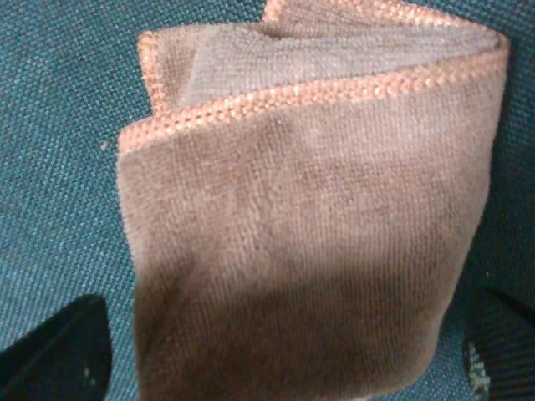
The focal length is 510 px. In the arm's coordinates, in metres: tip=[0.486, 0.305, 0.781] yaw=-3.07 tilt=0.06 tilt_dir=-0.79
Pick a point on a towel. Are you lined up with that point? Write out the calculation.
Towel: at (309, 234)
Spot straight below the gripper: (286, 326)
Error right in the picture ≈ 0.006 m
Error up in the picture ≈ 0.024 m
Picture right, in the arm's axes = (cos(yaw), sin(yaw)) = (cos(-3.07), sin(-3.07)) = (-0.997, -0.072)
Picture up, in the arm's axes = (-sin(yaw), cos(yaw)) = (0.072, -0.997)
Move = error right × picture right + error up × picture up = 0.006 × (-0.997, -0.072) + 0.024 × (0.072, -0.997) = (-0.004, -0.024) m
Target = tip + move = (0.486, 0.305) + (-0.004, -0.024) = (0.482, 0.281) m
Length of the move = √((-0.004)² + (-0.024)²) = 0.024 m
Lined up (within 0.02 m)? 0.024 ≥ 0.02, so no
